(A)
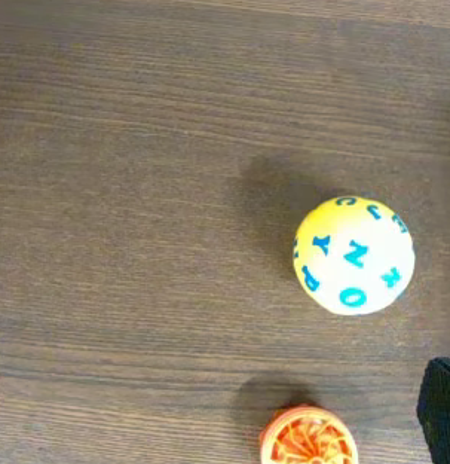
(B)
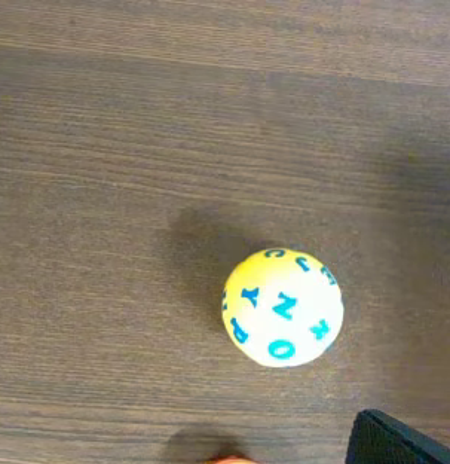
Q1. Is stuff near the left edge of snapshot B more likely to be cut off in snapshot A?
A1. no

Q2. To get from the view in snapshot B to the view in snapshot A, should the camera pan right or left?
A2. left

